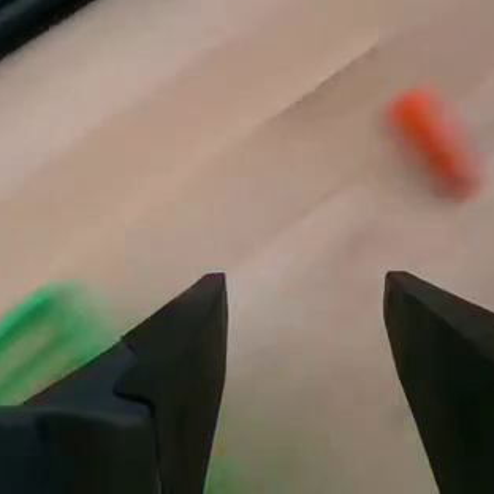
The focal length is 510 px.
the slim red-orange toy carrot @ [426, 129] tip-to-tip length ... 2.2 in
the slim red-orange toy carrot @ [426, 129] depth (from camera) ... 9.1 in
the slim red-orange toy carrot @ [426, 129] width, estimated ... 0.8 in
